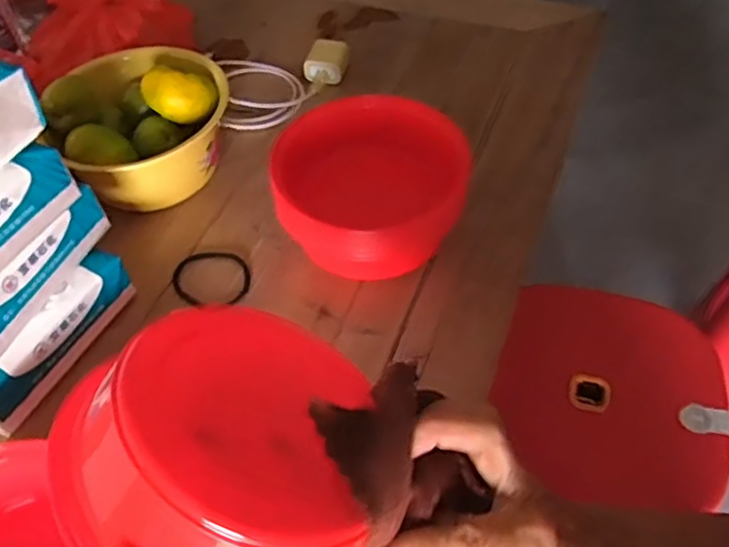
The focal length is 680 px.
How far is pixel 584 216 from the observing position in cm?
188.2

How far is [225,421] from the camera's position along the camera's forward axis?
0.295 meters

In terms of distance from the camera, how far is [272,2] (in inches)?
36.06

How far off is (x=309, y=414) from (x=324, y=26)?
0.667 meters

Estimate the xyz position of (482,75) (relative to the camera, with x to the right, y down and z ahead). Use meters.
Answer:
(0.134, -0.226, 0.777)

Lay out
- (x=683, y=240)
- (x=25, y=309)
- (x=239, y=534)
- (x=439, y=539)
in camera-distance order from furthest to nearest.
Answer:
1. (x=683, y=240)
2. (x=25, y=309)
3. (x=439, y=539)
4. (x=239, y=534)

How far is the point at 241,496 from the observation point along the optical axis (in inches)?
10.55

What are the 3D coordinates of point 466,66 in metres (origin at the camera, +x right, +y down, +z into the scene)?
(0.118, -0.240, 0.789)

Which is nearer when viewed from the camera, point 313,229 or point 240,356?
point 240,356

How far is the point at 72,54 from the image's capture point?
725 mm

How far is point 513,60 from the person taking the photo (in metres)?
0.794

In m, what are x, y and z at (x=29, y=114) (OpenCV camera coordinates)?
(-0.230, -0.109, 0.456)

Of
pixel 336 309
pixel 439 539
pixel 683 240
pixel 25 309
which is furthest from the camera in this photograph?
pixel 683 240

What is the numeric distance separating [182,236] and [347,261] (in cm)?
19.0

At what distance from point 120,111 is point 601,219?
4.976 ft

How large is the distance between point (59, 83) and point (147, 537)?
0.488m

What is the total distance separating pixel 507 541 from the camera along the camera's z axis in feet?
1.024

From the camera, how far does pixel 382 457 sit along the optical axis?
0.313 metres

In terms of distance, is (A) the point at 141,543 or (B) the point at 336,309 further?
(B) the point at 336,309

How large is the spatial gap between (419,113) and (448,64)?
20.7 centimetres

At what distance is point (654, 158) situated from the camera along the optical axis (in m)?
2.175

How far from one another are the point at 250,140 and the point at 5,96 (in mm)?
322

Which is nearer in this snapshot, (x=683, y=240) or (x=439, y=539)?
(x=439, y=539)
